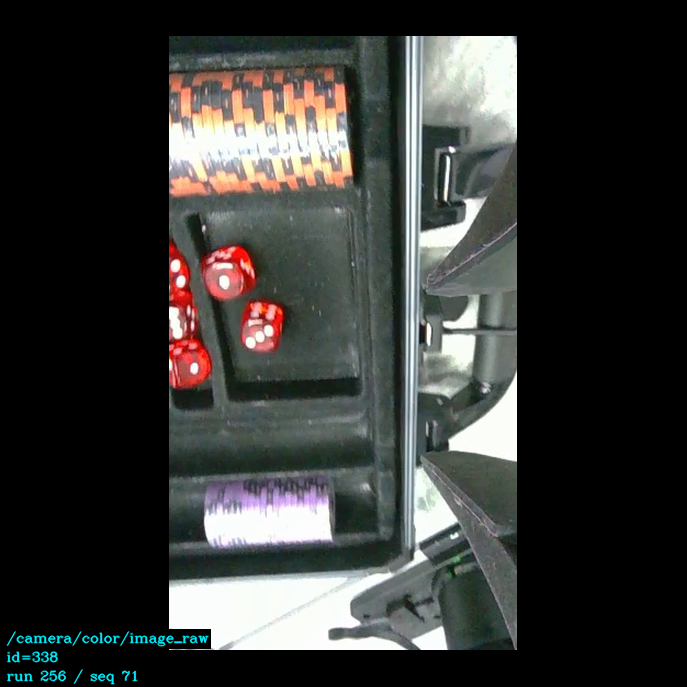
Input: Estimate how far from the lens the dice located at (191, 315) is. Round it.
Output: 22 centimeters
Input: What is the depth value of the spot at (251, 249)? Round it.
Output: 22 centimeters
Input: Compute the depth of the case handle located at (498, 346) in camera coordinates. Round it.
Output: 23 centimeters
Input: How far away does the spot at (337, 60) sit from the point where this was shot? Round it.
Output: 16 centimeters
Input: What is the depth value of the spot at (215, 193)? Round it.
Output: 18 centimeters
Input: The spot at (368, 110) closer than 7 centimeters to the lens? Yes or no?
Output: no
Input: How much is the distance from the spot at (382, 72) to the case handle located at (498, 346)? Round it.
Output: 13 centimeters
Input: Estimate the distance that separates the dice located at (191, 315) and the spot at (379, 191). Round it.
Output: 10 centimeters
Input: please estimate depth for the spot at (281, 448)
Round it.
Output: 27 centimeters
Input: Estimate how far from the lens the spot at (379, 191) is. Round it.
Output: 17 centimeters
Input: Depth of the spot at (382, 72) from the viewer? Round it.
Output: 15 centimeters
